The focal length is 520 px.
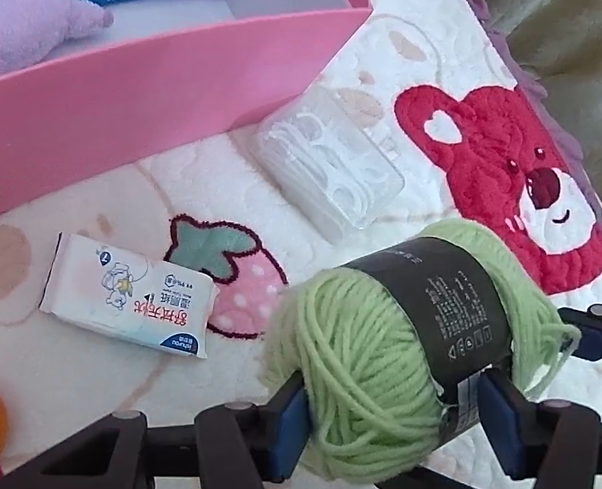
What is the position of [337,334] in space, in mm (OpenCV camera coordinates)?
(11, 27, 153)

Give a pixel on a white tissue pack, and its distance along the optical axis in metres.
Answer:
(128,298), 0.247 metres

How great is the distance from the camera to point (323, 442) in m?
0.146

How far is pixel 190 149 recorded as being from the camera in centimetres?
30.5

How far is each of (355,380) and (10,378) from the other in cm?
18.0

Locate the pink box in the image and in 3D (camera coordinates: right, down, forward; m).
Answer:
(114, 98), at (-0.083, -0.063, 0.210)

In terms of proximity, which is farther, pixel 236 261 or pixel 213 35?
pixel 236 261

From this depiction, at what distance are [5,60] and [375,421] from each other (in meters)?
0.260

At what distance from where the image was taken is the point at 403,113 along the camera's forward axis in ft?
1.286

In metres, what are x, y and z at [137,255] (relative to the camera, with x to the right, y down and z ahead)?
(-0.084, 0.005, 0.254)

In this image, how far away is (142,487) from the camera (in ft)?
0.287

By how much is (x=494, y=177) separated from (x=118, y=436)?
0.379 metres

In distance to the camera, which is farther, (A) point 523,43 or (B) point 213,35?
(A) point 523,43

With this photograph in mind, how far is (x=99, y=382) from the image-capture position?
24.0cm

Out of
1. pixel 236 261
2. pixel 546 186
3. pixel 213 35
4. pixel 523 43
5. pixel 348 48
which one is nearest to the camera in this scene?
pixel 213 35

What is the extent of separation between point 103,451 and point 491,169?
38.4 centimetres

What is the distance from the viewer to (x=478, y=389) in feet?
0.490

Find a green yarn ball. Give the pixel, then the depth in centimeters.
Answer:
[384,367], 14.8 centimeters

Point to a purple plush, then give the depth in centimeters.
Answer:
(4,16), 23.4 centimeters

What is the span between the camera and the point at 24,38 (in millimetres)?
242

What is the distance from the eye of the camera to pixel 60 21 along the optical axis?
258 mm
